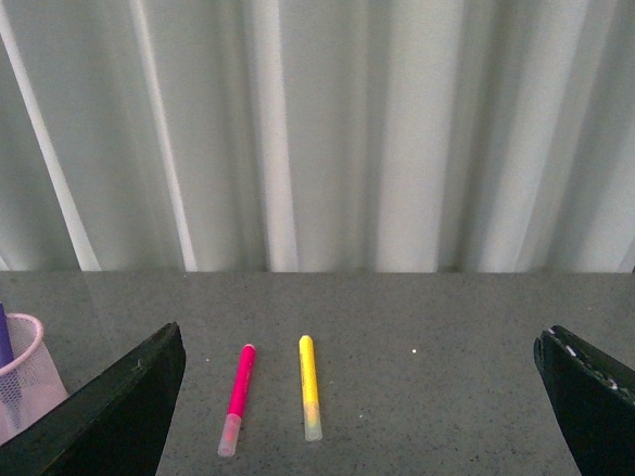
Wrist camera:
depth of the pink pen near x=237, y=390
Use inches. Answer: 17.4 inches
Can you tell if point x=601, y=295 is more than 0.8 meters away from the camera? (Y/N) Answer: N
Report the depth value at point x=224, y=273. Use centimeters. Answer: 65.8 centimeters
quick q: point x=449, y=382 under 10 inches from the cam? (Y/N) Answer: N
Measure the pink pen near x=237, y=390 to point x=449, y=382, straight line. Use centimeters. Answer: 22.5 centimeters
